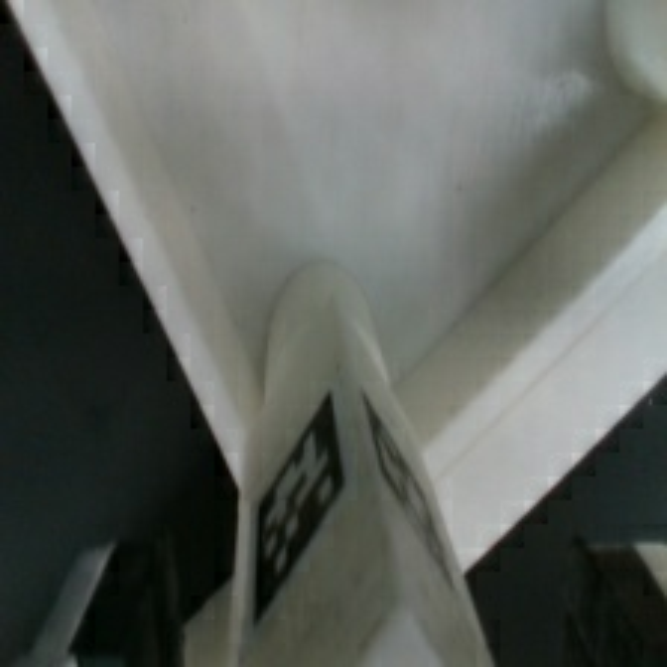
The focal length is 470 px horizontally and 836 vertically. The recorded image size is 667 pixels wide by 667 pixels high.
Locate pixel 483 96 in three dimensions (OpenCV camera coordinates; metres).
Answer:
(0.042, -0.037, 0.136)

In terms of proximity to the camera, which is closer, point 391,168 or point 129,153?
point 129,153

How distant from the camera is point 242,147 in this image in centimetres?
13.0

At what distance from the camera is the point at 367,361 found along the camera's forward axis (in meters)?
0.11

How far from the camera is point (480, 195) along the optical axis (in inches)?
5.57

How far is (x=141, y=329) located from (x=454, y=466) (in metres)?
0.09

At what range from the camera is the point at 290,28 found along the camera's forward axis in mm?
125

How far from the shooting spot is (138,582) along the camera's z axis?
0.07 meters

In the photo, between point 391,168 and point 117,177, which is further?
point 391,168

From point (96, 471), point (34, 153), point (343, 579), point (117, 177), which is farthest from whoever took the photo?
point (96, 471)

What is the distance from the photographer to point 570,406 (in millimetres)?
129

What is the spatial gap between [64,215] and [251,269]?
0.05 metres

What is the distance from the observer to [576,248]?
134mm

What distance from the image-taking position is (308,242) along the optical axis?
138 mm

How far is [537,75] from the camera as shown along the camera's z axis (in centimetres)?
13.6

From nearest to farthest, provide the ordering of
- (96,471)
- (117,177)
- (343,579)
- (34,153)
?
(343,579) → (117,177) → (34,153) → (96,471)

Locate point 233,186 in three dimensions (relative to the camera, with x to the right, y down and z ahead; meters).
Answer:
(-0.029, -0.022, 0.132)

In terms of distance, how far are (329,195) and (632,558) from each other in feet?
0.29

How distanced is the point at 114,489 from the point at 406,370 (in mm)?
94

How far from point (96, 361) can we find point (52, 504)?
3.2 centimetres

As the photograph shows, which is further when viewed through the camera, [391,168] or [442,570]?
[391,168]

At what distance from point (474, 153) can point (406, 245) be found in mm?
25

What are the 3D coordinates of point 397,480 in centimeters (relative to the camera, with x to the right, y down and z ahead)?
(1.0, 1.4, 7.9)
